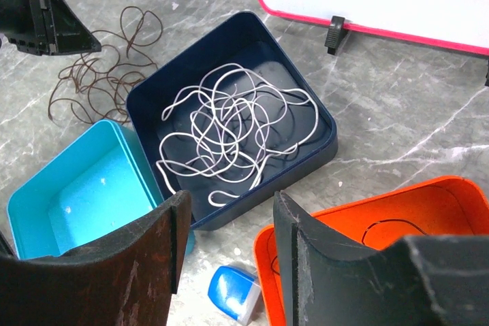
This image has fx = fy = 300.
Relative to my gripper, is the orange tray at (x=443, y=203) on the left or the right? right
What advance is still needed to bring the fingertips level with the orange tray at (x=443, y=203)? approx. 6.1 cm
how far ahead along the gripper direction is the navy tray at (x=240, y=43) approx. 26.5 cm
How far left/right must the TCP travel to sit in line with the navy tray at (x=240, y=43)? right 0.2 cm
